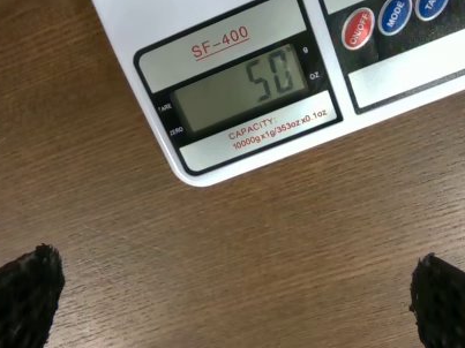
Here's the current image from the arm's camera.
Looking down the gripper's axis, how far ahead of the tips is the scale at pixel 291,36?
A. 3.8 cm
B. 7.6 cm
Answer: B. 7.6 cm
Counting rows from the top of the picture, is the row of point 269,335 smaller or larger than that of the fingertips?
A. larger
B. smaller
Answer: A. larger
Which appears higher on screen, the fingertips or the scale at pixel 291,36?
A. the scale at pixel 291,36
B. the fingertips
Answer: A. the scale at pixel 291,36
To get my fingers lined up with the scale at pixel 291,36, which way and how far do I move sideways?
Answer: 1.9 cm to the right
